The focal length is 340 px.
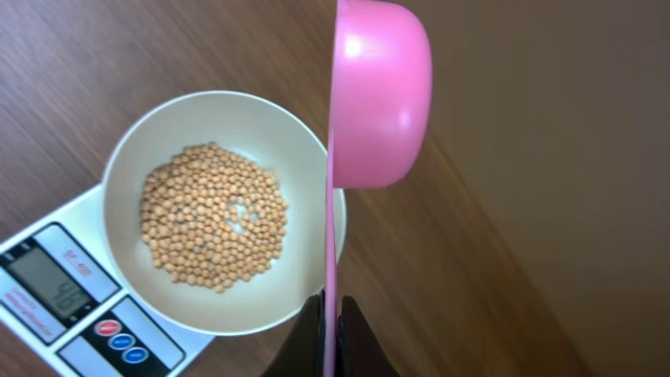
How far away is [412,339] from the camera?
417 millimetres

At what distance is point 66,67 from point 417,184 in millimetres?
409

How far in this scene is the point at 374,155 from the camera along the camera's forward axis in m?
0.113

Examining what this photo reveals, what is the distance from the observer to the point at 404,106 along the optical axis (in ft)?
0.350

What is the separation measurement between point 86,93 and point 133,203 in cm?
12.6

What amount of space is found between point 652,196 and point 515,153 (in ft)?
0.491

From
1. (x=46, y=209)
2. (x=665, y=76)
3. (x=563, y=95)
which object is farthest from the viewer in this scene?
(x=563, y=95)

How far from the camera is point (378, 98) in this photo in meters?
0.106

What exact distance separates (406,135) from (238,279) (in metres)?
0.222

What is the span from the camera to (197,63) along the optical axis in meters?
0.346

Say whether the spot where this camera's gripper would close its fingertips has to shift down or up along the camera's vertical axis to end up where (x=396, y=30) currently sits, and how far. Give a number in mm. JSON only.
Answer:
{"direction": "up", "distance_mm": 85}

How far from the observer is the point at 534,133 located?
42.4 cm

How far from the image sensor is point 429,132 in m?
0.519

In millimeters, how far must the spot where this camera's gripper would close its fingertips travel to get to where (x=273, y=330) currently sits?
262

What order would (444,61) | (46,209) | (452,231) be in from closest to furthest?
(46,209), (444,61), (452,231)

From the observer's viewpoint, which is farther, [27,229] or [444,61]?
[444,61]

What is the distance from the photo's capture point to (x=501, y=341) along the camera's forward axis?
0.506 meters

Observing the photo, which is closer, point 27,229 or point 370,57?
point 370,57

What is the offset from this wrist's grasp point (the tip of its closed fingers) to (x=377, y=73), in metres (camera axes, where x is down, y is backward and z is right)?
(-0.070, -0.011, 0.014)

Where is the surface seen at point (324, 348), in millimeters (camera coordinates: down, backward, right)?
(33, -69, -2)

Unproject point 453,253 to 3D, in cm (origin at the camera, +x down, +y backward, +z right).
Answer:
(9.5, -48.9, 17.7)

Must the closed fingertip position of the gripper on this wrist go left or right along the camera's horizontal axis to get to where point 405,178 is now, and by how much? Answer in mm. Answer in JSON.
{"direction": "right", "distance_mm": 103}

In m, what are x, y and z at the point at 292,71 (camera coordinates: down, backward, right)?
(-0.140, -0.407, -0.047)

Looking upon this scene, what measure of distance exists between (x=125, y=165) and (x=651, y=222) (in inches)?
21.65

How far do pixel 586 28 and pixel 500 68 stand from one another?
88mm

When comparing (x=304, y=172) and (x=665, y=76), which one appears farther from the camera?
(x=665, y=76)

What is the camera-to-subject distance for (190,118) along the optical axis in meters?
0.245
